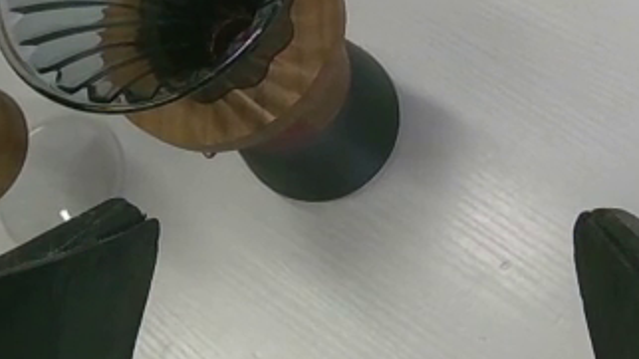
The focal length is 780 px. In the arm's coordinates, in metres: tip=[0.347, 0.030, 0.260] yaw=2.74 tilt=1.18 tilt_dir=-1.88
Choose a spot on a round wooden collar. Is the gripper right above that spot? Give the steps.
Round wooden collar: at (304, 86)
Going straight down, the gripper lands at: (483, 306)
Error right in the image ~ -0.050 m
Error up in the image ~ 0.070 m
Image right, in the arm's axes = (cos(yaw), sin(yaw)) = (cos(2.74), sin(2.74)) = (-0.920, 0.391)
Image up, in the arm's axes = (-sin(yaw), cos(yaw)) = (-0.391, -0.920)
Move = error right * image right + error up * image up = -0.050 * (-0.920, 0.391) + 0.070 * (-0.391, -0.920) = (0.019, -0.084) m
Goal = tip + move = (0.347, 0.030) + (0.019, -0.084) = (0.366, -0.054) m
Distance to move = sqrt(0.019**2 + (-0.084)**2) = 0.086 m
Lined up (within 0.02 m)? 0.086 >= 0.02, so no
